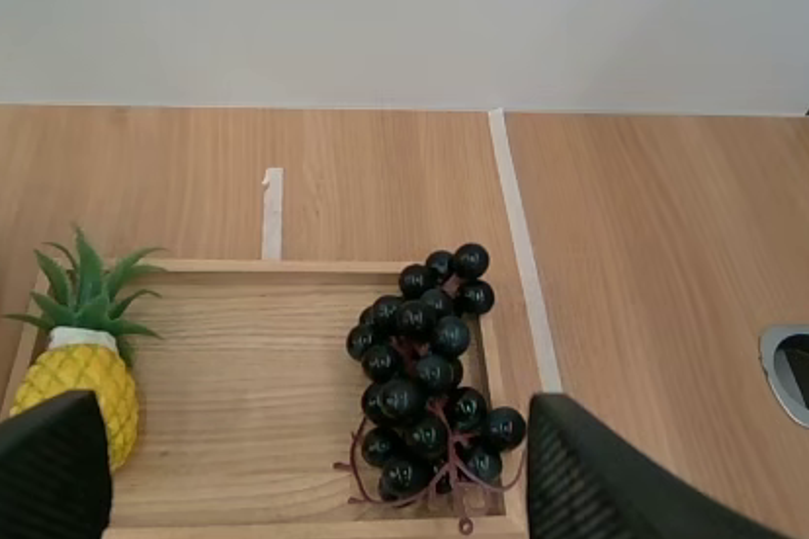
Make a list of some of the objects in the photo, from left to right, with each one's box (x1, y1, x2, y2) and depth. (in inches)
yellow toy pineapple: [10, 228, 162, 473], 14.8 in
black grape bunch: [336, 244, 526, 535], 14.0 in

